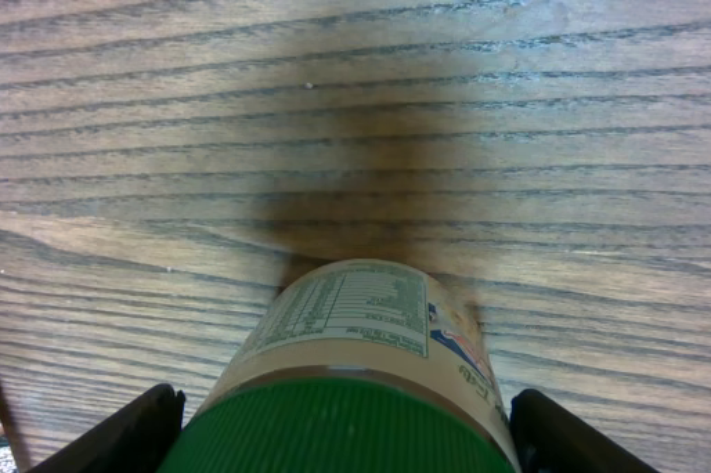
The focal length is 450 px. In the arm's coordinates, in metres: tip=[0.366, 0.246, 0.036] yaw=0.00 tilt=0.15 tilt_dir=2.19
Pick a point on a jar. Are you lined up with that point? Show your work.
Jar: pixel (352, 414)
Spot straight below the gripper: (371, 321)
Offset right in the image: about 0.001 m
Offset up in the image: about 0.019 m (measured in the arm's xy plane; from this camera angle, the point appears below the landing spot)
Image right, in the arm's axes = (cos(yaw), sin(yaw)) = (cos(0.00), sin(0.00)) = (1.000, 0.000)
Image up, in the arm's axes = (-sin(yaw), cos(yaw)) = (0.000, 1.000)
Move = offset right * image right + offset up * image up = 0.001 * (1.000, 0.000) + 0.019 * (0.000, 1.000) = (0.001, 0.019) m
Goal = tip + move = (0.366, 0.246) + (0.001, 0.019) = (0.367, 0.265) m
Distance to move = sqrt(0.001^2 + 0.019^2) = 0.019 m
Lined up (within 0.02 m)? 0.019 < 0.02, so yes
